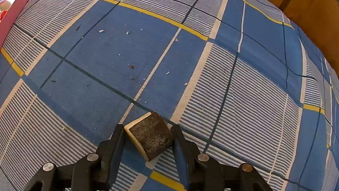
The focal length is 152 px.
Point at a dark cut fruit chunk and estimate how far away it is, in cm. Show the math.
Location: (150, 137)
Edges: (134, 145), (166, 124)
Span in the image = sqrt((166 - 134)**2 + (145 - 124)**2) = 38 px
Physical span ~ 2.6 cm
Distance = focal length * physical span / span in the image = 152 * 2.6 / 38 = 10.4 cm
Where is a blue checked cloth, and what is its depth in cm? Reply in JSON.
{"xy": [114, 54], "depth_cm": 15.4}
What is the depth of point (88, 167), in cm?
6.8
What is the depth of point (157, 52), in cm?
15.7
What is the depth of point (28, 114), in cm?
12.2
